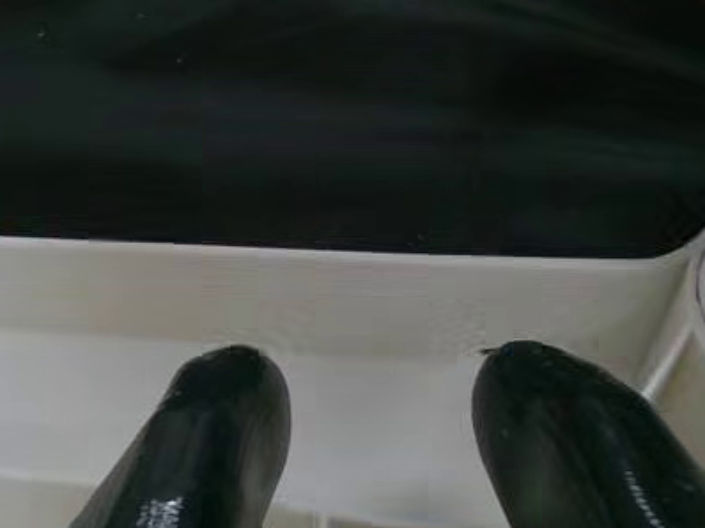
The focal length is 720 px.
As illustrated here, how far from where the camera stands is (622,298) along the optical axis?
6.67 inches

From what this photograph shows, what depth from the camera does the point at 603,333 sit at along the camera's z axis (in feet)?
0.557

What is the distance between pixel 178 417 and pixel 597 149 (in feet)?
0.620

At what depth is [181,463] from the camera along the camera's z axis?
0.066 meters

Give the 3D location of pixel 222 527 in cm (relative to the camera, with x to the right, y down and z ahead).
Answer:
(-1.2, 2.4, 6.2)

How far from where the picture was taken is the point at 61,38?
33.4 centimetres

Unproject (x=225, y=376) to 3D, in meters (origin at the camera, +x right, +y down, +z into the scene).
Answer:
(-0.015, 0.013, 0.083)

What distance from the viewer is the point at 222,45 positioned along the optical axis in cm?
30.4

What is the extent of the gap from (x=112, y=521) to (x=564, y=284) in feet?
0.444

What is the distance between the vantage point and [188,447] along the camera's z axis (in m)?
0.068

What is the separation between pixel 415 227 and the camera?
21.1 centimetres

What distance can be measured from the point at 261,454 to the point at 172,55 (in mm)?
258

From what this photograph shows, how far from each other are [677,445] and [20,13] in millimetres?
377

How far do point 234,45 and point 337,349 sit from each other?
16.8cm

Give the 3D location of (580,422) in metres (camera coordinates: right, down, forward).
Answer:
(0.023, 0.016, 0.073)

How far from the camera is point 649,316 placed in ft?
0.546

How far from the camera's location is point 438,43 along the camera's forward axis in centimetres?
28.2

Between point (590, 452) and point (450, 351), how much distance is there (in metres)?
0.111
